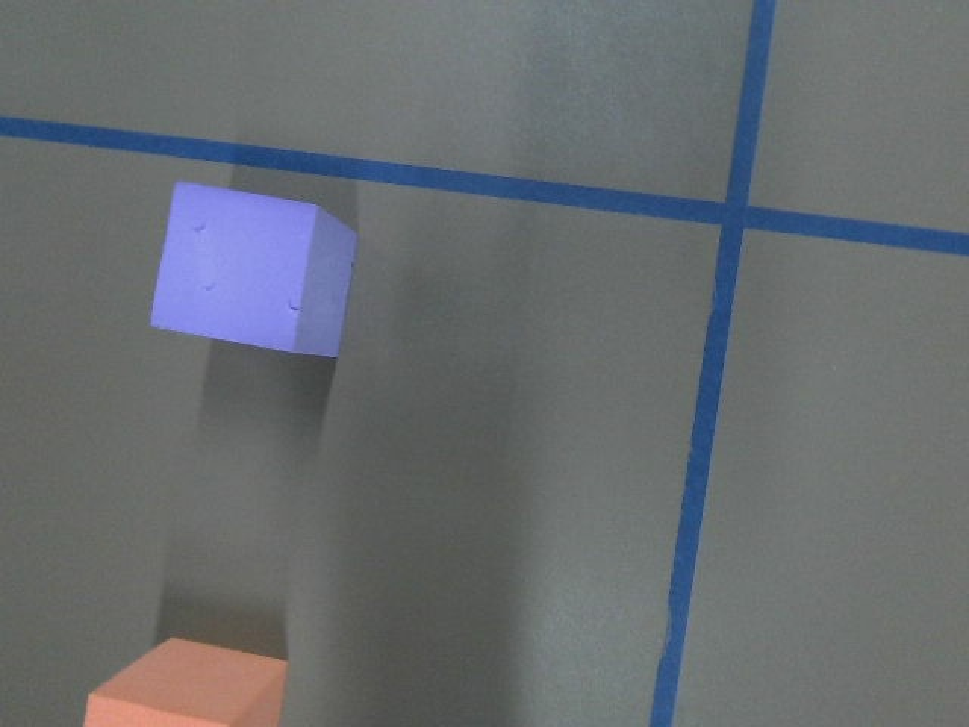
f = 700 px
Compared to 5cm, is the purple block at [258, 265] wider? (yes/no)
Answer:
Yes
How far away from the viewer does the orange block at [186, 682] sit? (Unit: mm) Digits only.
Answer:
305
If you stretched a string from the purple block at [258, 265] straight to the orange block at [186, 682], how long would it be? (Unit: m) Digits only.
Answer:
0.18
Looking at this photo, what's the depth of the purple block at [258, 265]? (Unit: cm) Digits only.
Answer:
28
